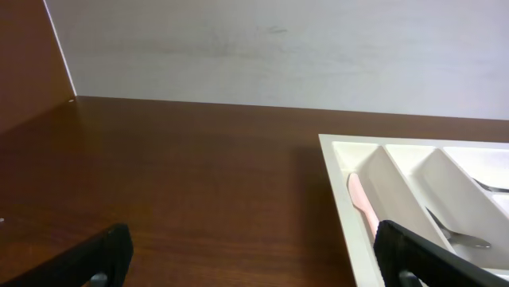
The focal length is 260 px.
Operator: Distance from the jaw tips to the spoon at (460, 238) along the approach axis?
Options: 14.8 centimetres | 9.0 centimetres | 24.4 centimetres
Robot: 14.8 centimetres
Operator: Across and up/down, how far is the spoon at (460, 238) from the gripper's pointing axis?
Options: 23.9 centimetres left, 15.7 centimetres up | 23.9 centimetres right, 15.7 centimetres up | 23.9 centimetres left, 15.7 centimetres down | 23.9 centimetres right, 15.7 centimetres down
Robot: 23.9 centimetres right, 15.7 centimetres down
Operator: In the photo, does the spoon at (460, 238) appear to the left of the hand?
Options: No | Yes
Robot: No
